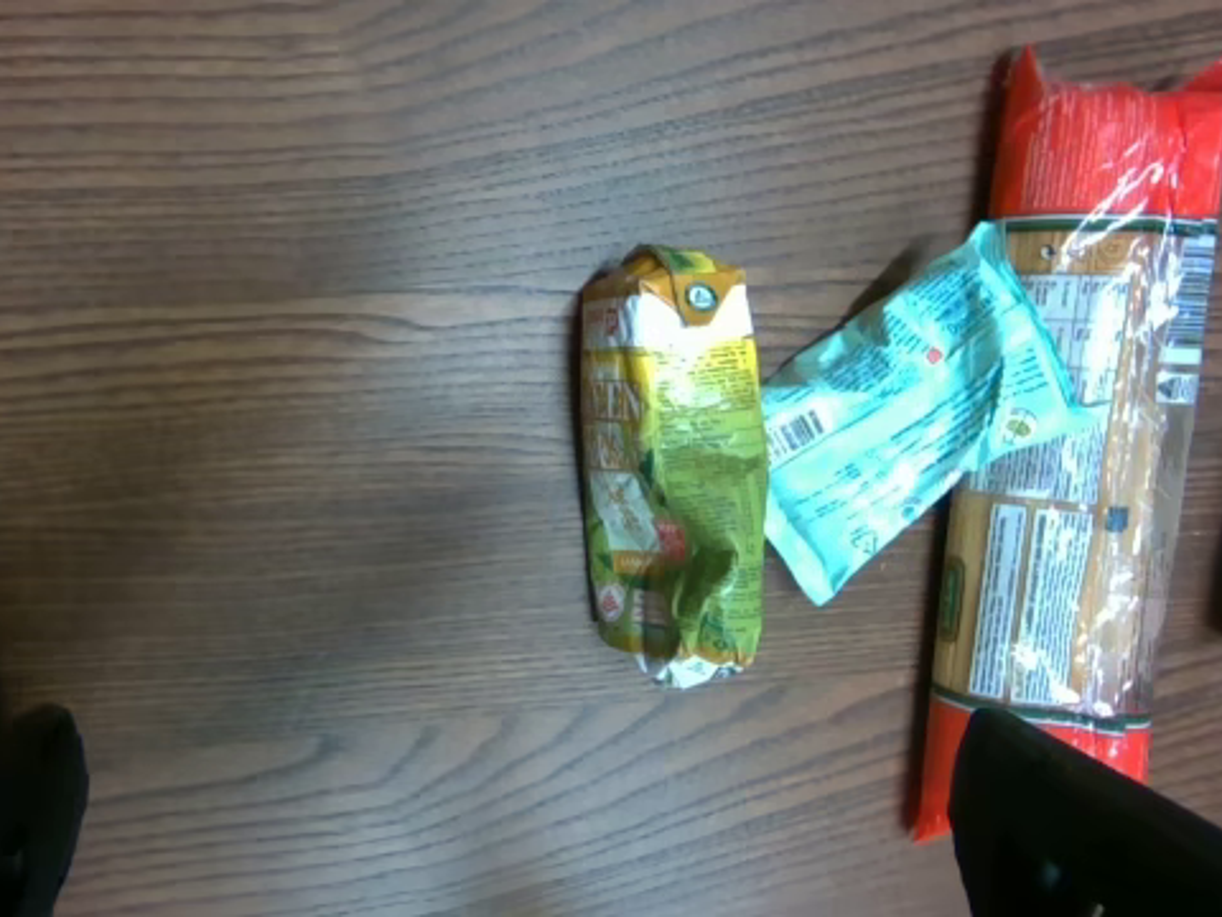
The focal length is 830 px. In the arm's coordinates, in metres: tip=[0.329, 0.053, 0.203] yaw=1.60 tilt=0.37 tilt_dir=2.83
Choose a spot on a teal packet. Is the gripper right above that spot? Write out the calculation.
Teal packet: pixel (927, 390)
Where the gripper would land: (430, 488)
Error right in the image ≈ 0.174 m
Error up in the image ≈ 0.038 m
Image right, in the arm's axes = (cos(yaw), sin(yaw)) = (cos(1.60), sin(1.60)) = (-0.029, 1.000)
Image up, in the arm's axes = (-sin(yaw), cos(yaw)) = (-1.000, -0.029)
Move = error right × image right + error up × image up = 0.174 × (-0.029, 1.000) + 0.038 × (-1.000, -0.029) = (-0.043, 0.173) m
Target = tip + move = (0.329, 0.053) + (-0.043, 0.173) = (0.286, 0.226) m
Length of the move = √((-0.043)² + 0.173²) = 0.178 m
Lined up (within 0.02 m)? 0.178 ≥ 0.02, so no
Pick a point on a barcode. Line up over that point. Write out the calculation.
Barcode: pixel (1182, 352)
Where the gripper would land: (430, 488)
Error right in the image ≈ 0.266 m
Error up in the image ≈ 0.052 m
Image right, in the arm's axes = (cos(yaw), sin(yaw)) = (cos(1.60), sin(1.60)) = (-0.029, 1.000)
Image up, in the arm's axes = (-sin(yaw), cos(yaw)) = (-1.000, -0.029)
Move = error right × image right + error up × image up = 0.266 × (-0.029, 1.000) + 0.052 × (-1.000, -0.029) = (-0.060, 0.264) m
Target = tip + move = (0.329, 0.053) + (-0.060, 0.264) = (0.269, 0.317) m
Length of the move = √((-0.060)² + 0.264²) = 0.271 m
Lined up before the move (within 0.02 m)? 0.271 ≥ 0.02, so no
